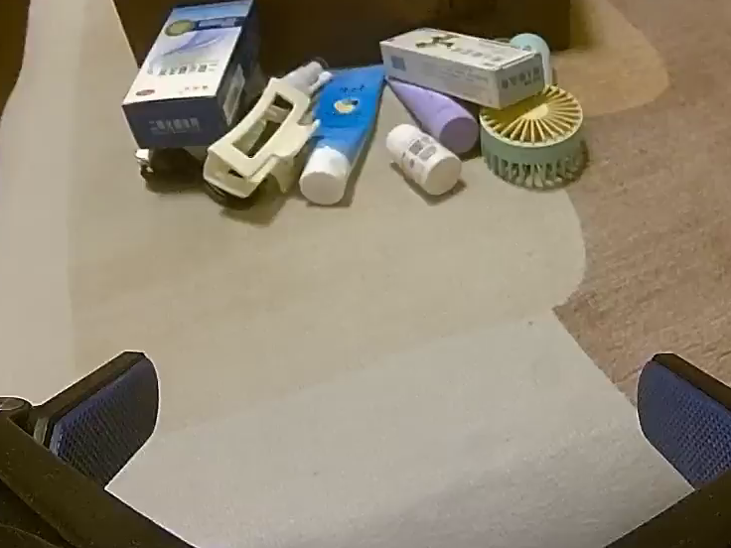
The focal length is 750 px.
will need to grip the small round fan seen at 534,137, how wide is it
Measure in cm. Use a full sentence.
The estimated width of the small round fan seen at 534,137 is 6 cm.
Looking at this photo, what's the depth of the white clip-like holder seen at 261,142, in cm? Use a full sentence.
The distance from the camera to the white clip-like holder seen at 261,142 is 47 cm.
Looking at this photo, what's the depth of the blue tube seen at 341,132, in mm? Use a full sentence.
From the viewpoint of this photo, the blue tube seen at 341,132 is 479 mm away.
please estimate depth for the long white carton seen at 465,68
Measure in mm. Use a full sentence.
In this image, the depth of the long white carton seen at 465,68 is roughly 443 mm.
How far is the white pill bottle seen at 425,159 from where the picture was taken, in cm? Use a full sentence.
In this image, the depth of the white pill bottle seen at 425,159 is roughly 44 cm.
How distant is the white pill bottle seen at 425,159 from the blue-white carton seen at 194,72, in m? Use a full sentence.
The direct distance between the blue-white carton seen at 194,72 and the white pill bottle seen at 425,159 works out to 0.16 m.
